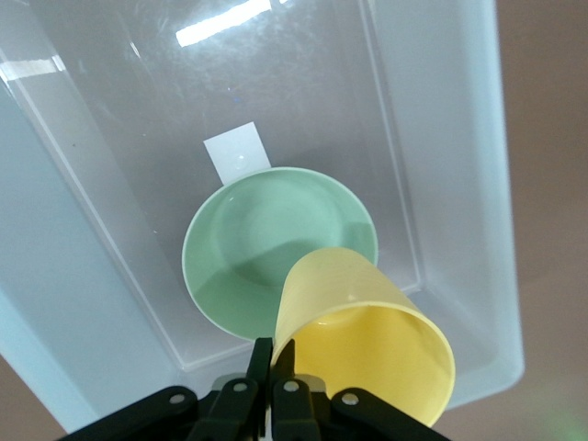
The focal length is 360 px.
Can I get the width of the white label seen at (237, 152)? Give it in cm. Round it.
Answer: About 3 centimeters.
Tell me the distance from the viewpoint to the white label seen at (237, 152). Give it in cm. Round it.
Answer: About 24 centimeters.
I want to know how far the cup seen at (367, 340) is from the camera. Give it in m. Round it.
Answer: About 0.21 meters.
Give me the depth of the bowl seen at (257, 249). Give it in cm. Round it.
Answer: About 26 centimeters.
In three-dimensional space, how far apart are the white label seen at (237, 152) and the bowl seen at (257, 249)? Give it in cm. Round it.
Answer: About 7 centimeters.
